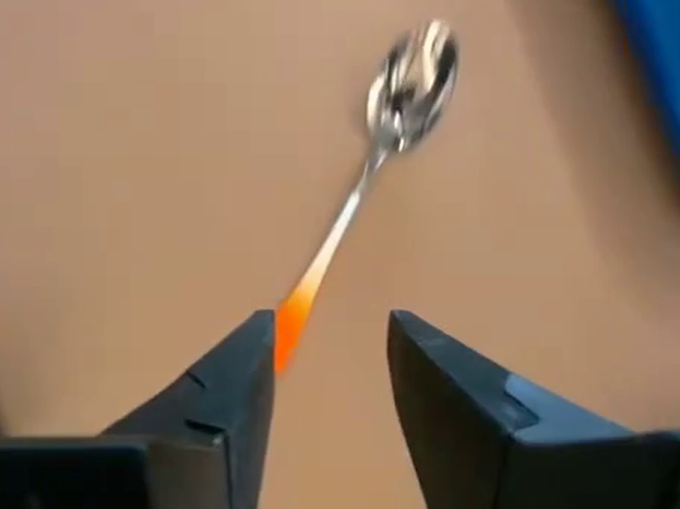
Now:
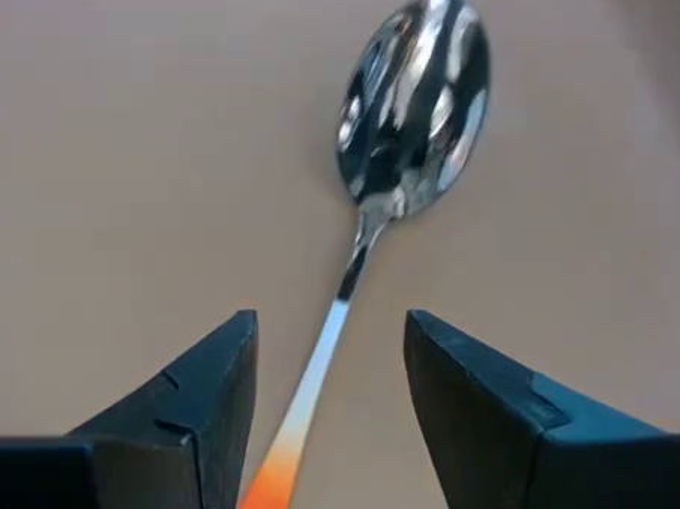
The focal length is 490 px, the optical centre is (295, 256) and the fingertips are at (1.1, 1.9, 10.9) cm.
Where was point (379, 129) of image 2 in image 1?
[393, 91]
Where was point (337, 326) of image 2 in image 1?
[350, 211]
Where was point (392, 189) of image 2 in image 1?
[395, 130]
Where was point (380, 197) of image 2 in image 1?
[386, 134]
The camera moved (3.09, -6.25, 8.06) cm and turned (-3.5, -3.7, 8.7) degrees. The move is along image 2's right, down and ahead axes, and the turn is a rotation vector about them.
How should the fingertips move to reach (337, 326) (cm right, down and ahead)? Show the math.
Same point in image 1: (350, 211)
Lens distortion: small
Without the rotation = (350, 211) rotated by (3.5, 3.7, -8.7) degrees = (373, 170)
Shift in y = 170 - 326 = -156 px
Pixels from centre = 170 - 256 = -86 px
Depth = (focal length * move down - pixels from centre * move ahead) / shift = (490 * (-6.25) - (-86) * 8.06) / (-156) = (-3062.5 - (-693.16)) / (-156) = -2369.34 / (-156) = 15.2 cm
Right of the camera = (x - centre x) * depth / focal length = (337 - 295) * 15.2 / 490 = 1.3 cm
Down from the camera = (y - centre y) * depth / focal length = (326 - 256) * 15.2 / 490 = 2.2 cm
Offset = (right, down, depth) - fingertips = (1.3, 2.2, 15.2) - (1.1, 1.9, 10.9) = (0.2, 0.3, 4.3) cm
Between the fingers? no
